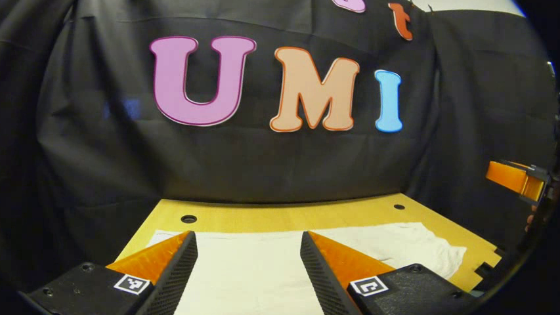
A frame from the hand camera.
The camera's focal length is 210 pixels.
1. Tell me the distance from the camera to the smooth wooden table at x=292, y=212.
28.1 inches
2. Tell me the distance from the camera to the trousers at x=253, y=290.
12.9 inches
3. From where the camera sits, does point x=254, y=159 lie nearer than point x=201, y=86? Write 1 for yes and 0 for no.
0
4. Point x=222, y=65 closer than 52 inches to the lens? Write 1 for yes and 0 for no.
1
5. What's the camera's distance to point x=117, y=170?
22.0 inches
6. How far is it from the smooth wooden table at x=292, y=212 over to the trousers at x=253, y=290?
15.9 inches
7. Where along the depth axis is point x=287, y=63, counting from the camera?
24.1 inches
